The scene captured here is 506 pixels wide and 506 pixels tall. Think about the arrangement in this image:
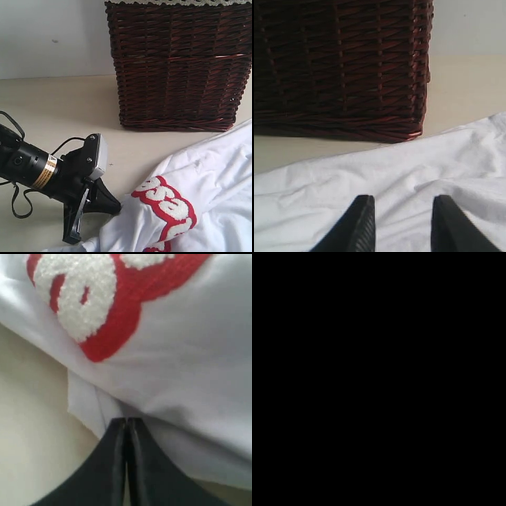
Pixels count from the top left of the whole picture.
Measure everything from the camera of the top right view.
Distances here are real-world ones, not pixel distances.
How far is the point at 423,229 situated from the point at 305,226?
11.2cm

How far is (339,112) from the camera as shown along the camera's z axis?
1.437 feet

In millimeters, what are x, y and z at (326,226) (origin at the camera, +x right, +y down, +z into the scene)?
(-51, 96, 331)

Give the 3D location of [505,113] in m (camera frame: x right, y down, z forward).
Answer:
(0.183, -0.018, 0.482)

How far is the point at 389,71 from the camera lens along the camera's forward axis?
1.290 ft

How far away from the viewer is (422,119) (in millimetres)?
445

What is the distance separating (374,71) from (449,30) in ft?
1.018

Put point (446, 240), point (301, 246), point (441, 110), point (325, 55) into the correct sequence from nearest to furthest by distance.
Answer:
point (446, 240) → point (301, 246) → point (325, 55) → point (441, 110)

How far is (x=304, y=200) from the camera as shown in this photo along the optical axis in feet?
1.171

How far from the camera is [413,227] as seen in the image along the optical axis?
1.061ft

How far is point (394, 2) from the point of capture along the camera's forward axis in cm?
34.7

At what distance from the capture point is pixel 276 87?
0.429 metres

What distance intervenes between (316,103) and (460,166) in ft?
0.639

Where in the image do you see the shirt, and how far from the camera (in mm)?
[458,173], 382 mm

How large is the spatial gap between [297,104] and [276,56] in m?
0.069

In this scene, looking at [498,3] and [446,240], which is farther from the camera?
[498,3]

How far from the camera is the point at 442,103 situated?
516 millimetres

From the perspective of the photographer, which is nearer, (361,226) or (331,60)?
(361,226)
